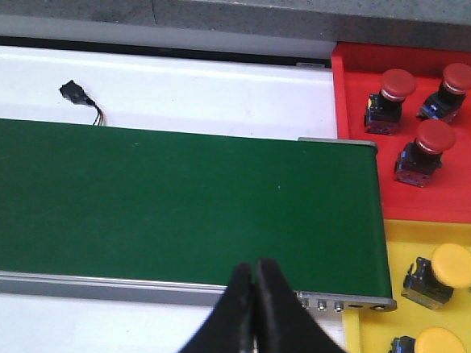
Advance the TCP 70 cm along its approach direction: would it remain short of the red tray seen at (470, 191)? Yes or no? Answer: No.
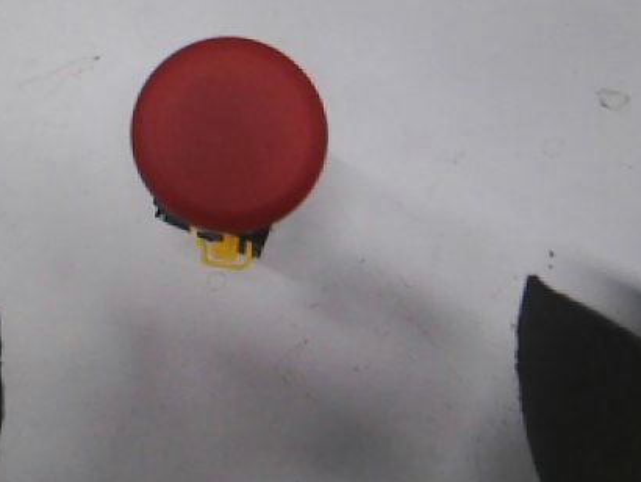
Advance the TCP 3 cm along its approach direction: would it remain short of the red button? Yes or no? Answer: Yes.
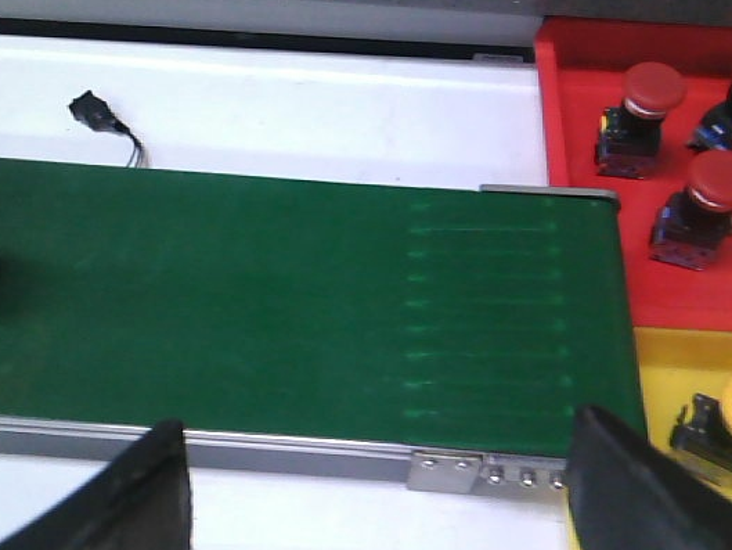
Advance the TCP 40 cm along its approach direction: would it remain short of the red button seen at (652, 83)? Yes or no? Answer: No.
